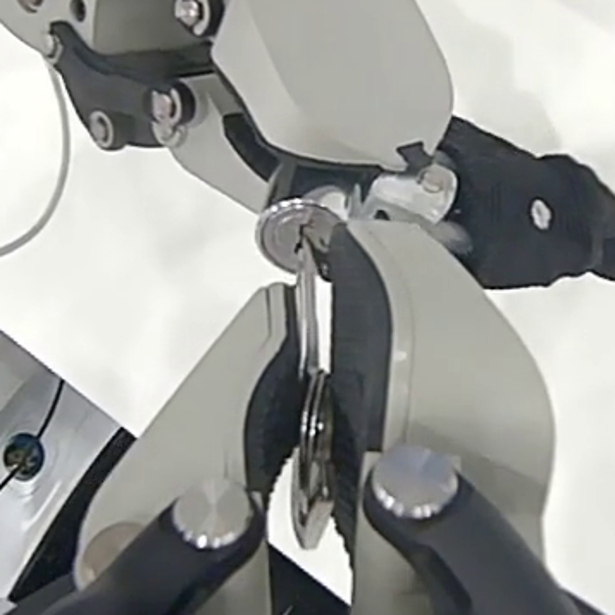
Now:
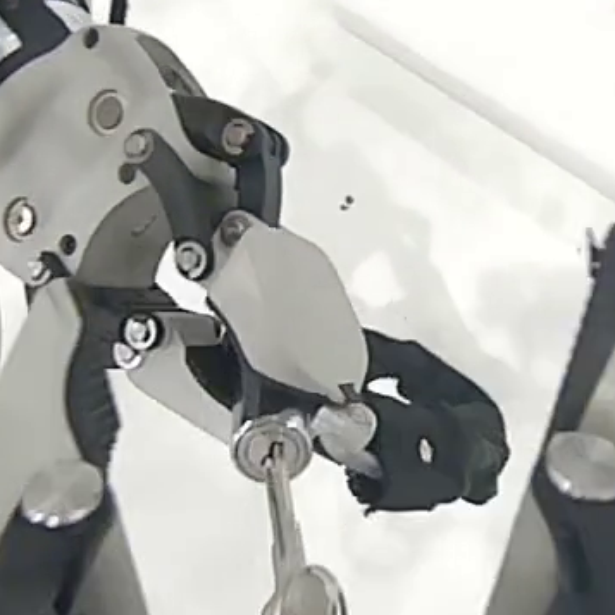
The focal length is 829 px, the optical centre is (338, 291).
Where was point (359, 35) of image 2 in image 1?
out of view
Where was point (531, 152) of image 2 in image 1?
out of view
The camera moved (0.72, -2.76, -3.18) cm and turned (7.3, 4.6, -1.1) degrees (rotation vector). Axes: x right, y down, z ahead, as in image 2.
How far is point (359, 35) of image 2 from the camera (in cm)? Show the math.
Same point in image 1: out of view, so can't triangulate
Estimated depth ~ 48.6 cm
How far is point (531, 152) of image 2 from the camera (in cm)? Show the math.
Same point in image 1: out of view, so can't triangulate
Estimated depth ~ 47.0 cm
